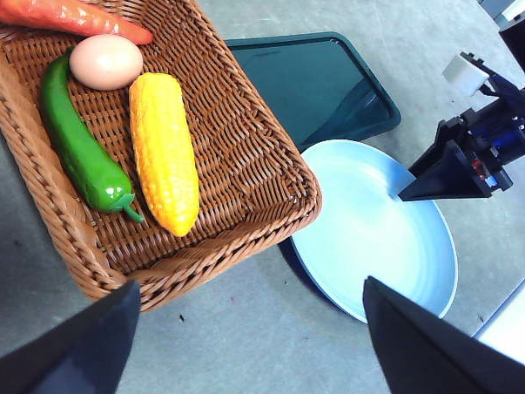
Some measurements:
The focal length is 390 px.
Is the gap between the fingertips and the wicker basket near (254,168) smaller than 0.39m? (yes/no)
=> Yes
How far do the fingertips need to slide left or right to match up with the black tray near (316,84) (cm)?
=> 8cm right
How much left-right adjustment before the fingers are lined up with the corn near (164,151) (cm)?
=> 7cm left
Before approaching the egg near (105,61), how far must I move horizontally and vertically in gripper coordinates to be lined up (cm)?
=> 12cm left, then 6cm up
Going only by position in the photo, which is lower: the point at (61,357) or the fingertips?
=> The point at (61,357)
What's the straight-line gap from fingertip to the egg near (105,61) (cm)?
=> 27cm
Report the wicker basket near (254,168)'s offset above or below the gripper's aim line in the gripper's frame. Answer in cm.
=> 3cm down
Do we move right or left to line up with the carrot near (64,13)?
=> Left
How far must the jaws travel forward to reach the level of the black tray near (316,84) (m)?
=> 0.41m
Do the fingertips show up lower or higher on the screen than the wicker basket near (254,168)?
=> Lower
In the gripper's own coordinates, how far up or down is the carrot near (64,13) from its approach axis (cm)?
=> 9cm up
